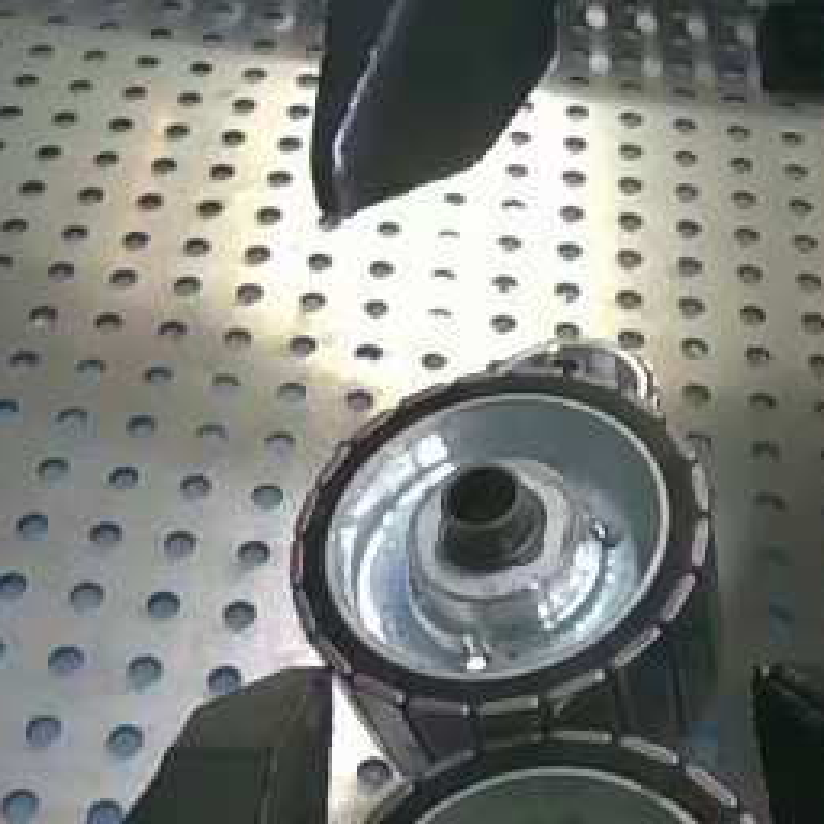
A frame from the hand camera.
The ribbed silver-grey metal roller @ (506, 552) is approximately 0.040 m in width.
